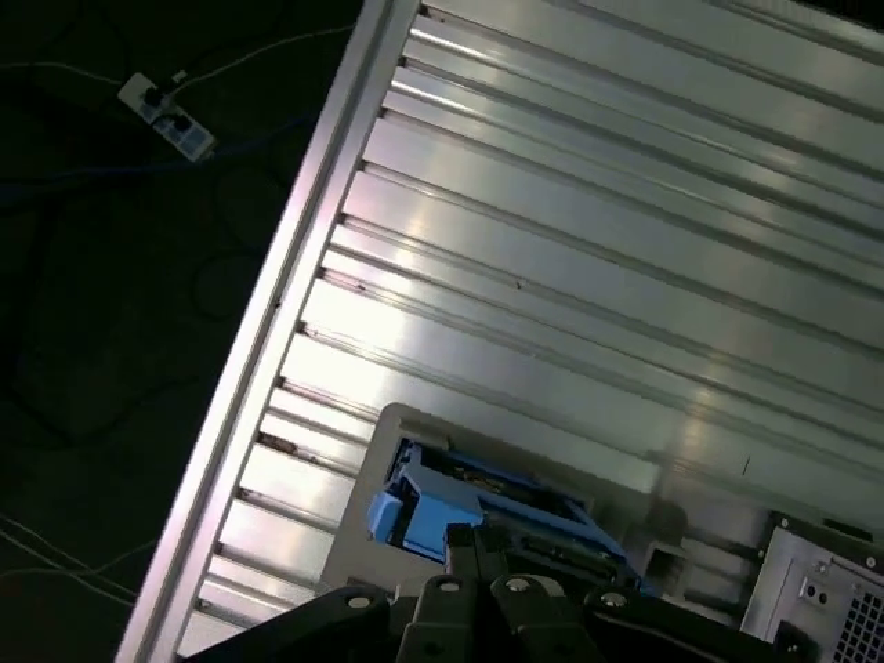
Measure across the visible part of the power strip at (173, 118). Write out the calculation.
Physical size ~ 24.5 cm
Edges: (129, 80), (212, 153)
Apparent size = sqrt((212 - 129)**2 + (153 - 80)**2) = 111 px
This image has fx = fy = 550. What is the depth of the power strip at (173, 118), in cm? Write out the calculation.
Distance from the camera = focal length * physical size / apparent size = 550 * 24.5 / 111 = 121.4 cm
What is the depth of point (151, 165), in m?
1.193
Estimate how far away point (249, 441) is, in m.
0.368
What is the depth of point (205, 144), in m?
1.194
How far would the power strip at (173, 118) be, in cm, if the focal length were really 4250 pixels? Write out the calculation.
Distance from the camera = focal length * physical size / apparent size = 4250 * 24.5 / 111 = 938.1 cm
